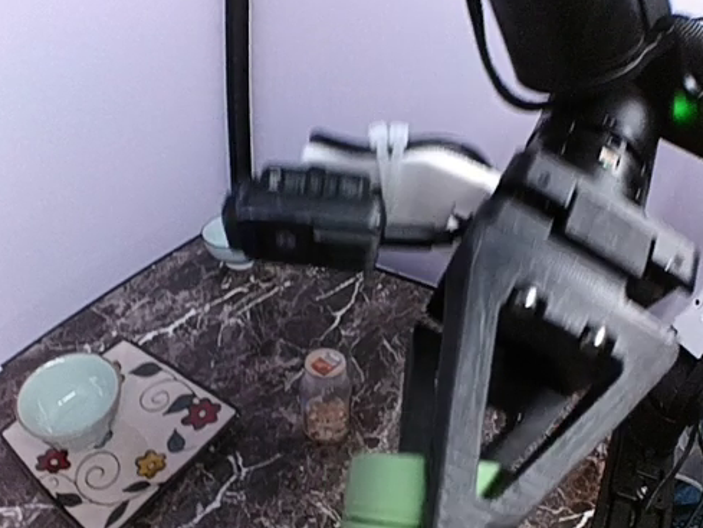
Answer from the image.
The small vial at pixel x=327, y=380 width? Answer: 47 mm
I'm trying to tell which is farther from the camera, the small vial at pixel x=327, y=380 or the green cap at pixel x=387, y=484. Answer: the small vial
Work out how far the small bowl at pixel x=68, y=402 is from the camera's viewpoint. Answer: 439 mm
